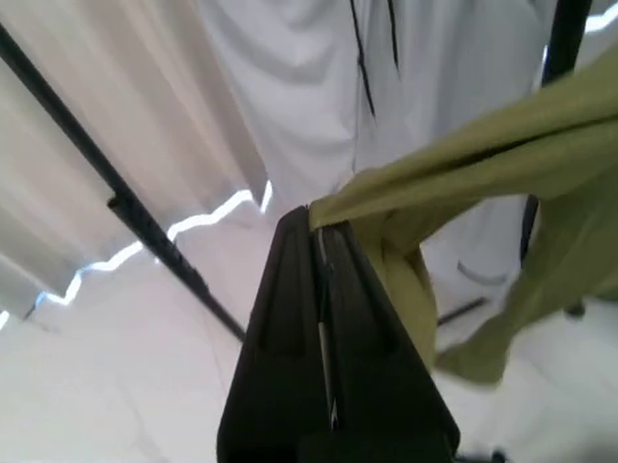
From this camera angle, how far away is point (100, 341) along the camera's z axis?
54.29 inches

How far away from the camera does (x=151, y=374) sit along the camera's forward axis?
126.8 centimetres

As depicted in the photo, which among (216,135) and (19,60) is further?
(216,135)

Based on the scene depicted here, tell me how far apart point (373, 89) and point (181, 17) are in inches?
29.81

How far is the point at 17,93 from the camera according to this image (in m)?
1.045

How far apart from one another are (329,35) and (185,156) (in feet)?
3.072

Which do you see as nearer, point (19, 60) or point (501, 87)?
point (19, 60)

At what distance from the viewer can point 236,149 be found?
4.637 feet

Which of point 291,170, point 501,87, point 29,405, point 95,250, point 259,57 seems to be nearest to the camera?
point 501,87

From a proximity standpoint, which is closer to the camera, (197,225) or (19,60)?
(19,60)

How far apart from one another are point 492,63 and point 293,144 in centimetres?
31.8

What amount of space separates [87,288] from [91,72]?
807 mm

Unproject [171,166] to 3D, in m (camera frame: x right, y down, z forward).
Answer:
(-0.462, -0.216, 1.414)

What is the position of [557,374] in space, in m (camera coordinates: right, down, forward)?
(0.564, 0.327, 1.030)

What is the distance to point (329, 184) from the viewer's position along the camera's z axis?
76.5 cm

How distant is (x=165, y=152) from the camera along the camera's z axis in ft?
4.489

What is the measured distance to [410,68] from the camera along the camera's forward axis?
1.777 feet

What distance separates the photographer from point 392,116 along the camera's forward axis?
2.009ft

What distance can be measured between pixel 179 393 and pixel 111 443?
228mm

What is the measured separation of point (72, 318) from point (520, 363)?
4.579ft

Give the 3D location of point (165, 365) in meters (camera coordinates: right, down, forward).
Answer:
(-0.436, 0.407, 1.278)

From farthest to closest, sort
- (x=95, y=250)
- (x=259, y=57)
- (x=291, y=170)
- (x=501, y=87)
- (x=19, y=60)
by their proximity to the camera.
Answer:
1. (x=95, y=250)
2. (x=291, y=170)
3. (x=259, y=57)
4. (x=501, y=87)
5. (x=19, y=60)

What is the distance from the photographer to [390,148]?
2.166 ft
